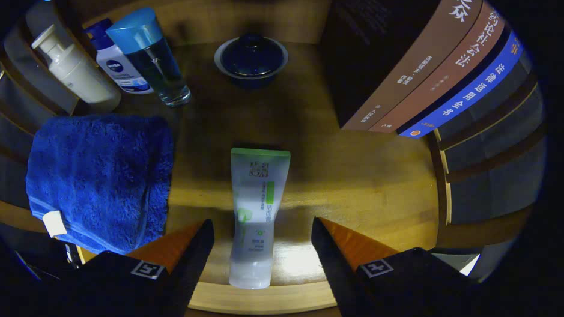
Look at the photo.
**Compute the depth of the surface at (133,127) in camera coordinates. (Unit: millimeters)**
I'd say 126mm.

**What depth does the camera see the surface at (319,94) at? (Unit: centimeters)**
21.9cm or so.

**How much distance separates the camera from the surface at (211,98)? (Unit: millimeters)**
Looks like 205mm.

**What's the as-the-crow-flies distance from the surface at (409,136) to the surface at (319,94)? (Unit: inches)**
roughly 5.2in

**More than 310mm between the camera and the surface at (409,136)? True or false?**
false

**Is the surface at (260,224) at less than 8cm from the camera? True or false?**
false

